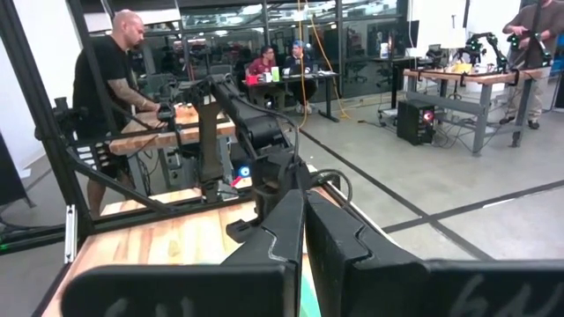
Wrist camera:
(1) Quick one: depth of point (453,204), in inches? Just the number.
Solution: 90.2
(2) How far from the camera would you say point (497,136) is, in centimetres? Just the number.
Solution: 354.5
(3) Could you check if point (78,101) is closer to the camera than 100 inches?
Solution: Yes
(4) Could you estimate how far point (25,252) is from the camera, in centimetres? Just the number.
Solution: 229.9
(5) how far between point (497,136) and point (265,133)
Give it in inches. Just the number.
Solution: 161.1
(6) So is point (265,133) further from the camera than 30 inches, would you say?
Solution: No
